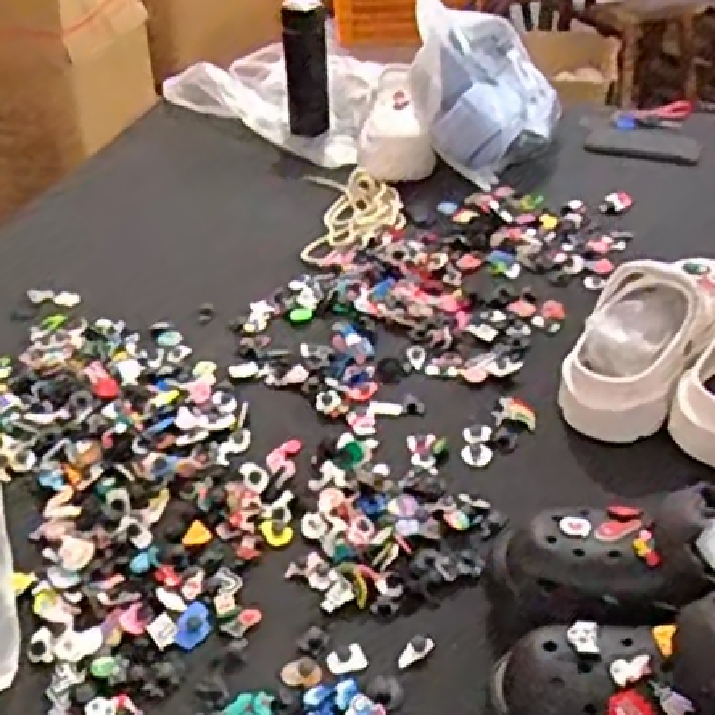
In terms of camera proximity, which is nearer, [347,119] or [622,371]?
[622,371]

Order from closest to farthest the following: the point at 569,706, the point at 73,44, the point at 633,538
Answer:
the point at 569,706 < the point at 633,538 < the point at 73,44

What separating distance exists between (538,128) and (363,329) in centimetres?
45.0

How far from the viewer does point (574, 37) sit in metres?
2.771

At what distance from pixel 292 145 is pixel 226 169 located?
0.103m

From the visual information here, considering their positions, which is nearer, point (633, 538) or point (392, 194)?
point (633, 538)

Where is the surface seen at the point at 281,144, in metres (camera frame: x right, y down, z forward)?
(-0.112, -0.314, 1.386)

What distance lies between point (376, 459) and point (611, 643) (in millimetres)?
299

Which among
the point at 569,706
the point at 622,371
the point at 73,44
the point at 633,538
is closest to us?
the point at 569,706

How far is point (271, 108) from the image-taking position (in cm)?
144.2

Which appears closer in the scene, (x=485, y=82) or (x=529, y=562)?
(x=529, y=562)

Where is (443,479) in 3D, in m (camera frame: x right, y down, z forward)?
(0.075, 0.105, 0.826)

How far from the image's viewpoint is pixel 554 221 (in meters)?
1.168

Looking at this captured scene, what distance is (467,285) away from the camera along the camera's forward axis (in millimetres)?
1073

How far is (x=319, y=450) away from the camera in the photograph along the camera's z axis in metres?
0.850

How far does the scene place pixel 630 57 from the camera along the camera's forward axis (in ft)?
8.873

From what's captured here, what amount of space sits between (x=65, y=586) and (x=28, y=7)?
1909mm

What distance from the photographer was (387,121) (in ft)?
4.092

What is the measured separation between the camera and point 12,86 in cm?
239.8

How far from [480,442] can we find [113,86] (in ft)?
6.410

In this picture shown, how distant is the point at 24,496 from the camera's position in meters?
0.818

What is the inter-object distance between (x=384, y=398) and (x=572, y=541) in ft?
0.955

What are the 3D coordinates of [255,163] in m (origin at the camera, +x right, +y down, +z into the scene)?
(-0.145, -0.275, 1.338)
